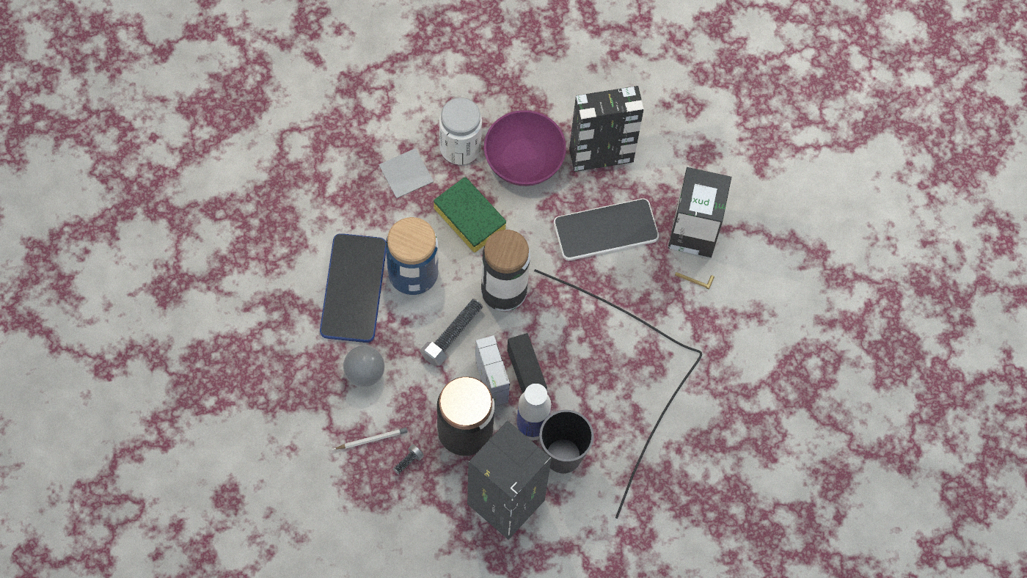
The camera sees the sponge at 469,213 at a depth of 9.2 feet.
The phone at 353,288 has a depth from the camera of 9.1 feet.
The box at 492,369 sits 8.7 feet from the camera.
